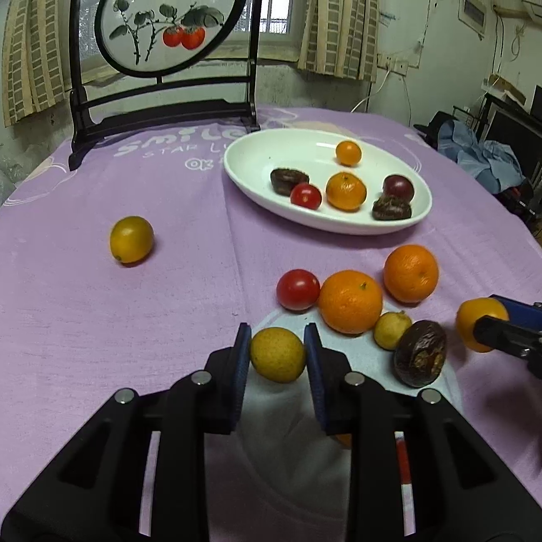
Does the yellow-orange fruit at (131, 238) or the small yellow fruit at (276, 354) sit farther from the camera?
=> The yellow-orange fruit
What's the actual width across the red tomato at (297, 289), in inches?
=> 1.1 in
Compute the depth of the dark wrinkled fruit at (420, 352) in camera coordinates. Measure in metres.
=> 0.126 m
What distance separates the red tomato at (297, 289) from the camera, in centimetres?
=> 16.3 cm
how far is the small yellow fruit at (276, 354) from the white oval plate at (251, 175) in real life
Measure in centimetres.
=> 23.8 cm
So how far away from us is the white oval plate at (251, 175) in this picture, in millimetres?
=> 292 mm
